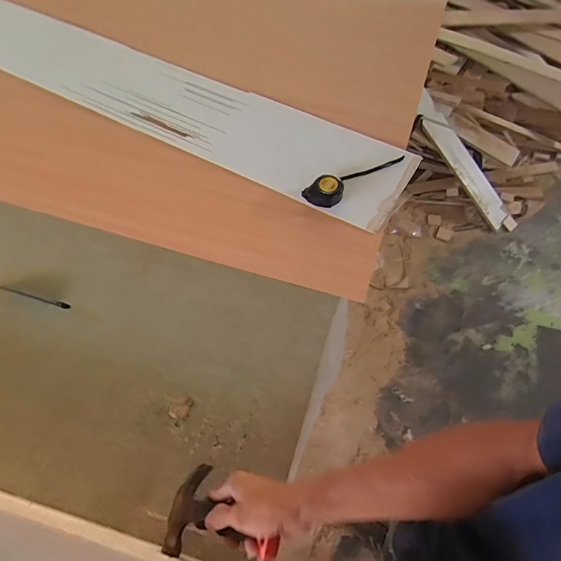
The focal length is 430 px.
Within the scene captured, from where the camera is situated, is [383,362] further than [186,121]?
Yes

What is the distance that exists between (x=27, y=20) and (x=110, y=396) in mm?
1029

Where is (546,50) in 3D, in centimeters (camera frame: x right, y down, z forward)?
(99.8, -86.3, 153.7)

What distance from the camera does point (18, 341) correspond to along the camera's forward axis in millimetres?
721

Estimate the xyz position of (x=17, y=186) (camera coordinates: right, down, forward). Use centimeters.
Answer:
(-53.1, -19.1, 87.5)

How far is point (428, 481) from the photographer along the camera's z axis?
427 millimetres

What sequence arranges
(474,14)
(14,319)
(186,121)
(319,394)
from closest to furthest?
1. (14,319)
2. (186,121)
3. (319,394)
4. (474,14)

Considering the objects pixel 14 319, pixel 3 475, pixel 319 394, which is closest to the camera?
pixel 3 475

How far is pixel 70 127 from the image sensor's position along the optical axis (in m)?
0.935

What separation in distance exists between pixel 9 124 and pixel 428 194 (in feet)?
4.569

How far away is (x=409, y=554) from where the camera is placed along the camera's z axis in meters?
0.518

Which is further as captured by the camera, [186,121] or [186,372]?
[186,121]

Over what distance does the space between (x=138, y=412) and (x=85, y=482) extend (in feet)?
0.367

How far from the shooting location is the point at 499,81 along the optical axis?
1.540 meters

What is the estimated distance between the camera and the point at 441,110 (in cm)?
152.6

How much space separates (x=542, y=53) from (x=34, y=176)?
69.09 inches

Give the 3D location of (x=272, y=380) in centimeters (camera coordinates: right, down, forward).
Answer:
(-1.2, 15.4, 66.5)

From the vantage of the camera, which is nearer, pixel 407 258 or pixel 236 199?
pixel 236 199

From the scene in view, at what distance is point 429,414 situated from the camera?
1.357 m

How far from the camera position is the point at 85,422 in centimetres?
66.4

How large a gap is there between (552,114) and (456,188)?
1.411 feet

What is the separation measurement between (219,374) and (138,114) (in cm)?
61.9

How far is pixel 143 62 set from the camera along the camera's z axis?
101.5cm
